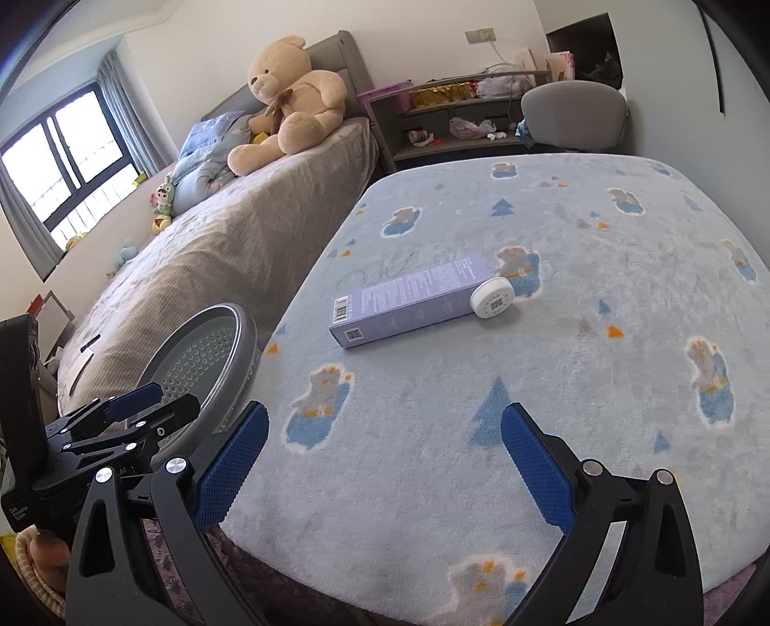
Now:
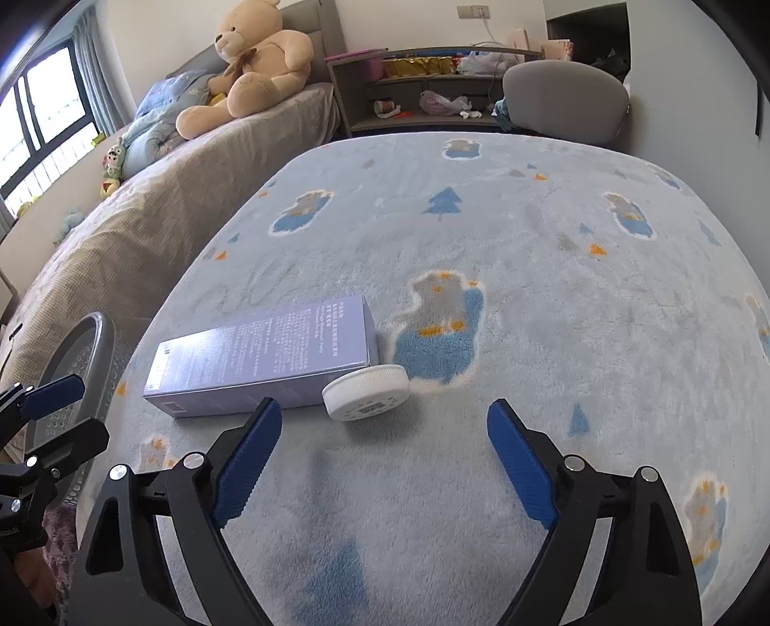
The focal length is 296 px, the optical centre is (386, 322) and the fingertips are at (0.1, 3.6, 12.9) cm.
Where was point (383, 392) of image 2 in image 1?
[504, 288]
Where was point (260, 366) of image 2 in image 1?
[430, 290]
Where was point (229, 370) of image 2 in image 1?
[409, 296]
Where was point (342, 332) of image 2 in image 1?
[474, 269]
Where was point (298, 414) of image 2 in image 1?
[447, 324]
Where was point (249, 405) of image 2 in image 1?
[416, 321]
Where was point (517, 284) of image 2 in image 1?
[556, 248]
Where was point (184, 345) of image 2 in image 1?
[361, 292]
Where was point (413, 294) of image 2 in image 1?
[499, 259]
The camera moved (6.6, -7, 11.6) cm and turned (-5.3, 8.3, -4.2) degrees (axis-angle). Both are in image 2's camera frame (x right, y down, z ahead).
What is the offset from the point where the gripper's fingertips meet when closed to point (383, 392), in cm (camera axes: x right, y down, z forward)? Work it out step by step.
In image 1: (504, 288)
Lens distortion: small
Corrected for the turn = (504, 288) rotated by (5.3, -8.3, 4.2) degrees = (461, 269)
Disparity in y = 269 - 392 = -123 px
Pixels from centre = 269 - 322 = -53 px
Depth = (focal length × move down - pixels from centre × move ahead) / disparity = (296 × (-7) - (-53) × 11.6) / (-123) = (-2072 - (-614.8)) / (-123) = -1457.2 / (-123) = 11.8 cm
Right of the camera = (x - centre x) × depth / focal length = (383 - 386) × 11.8 / 296 = -0.1 cm
Down from the camera = (y - centre y) × depth / focal length = (392 - 322) × 11.8 / 296 = 2.8 cm
Offset = (right, down, depth) - fingertips = (-0.1, 2.8, 11.8) - (0.1, 3.6, 12.9) = (-0.2, -0.8, -1.1) cm
Would closing now pinch that exact spot? maybe
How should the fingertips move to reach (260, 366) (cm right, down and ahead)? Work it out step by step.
In image 1: (430, 290)
Lens distortion: too large to triangulate
Depth ≈ 13.4 cm
Right of the camera ≈ -6.1 cm
Down from the camera ≈ 2.1 cm
Offset = (right, down, depth) - fingertips = (-6.1, 2.1, 13.4) - (0.1, 3.6, 12.9) = (-6.2, -1.5, 0.5) cm
Would closing now pinch that exact spot? no
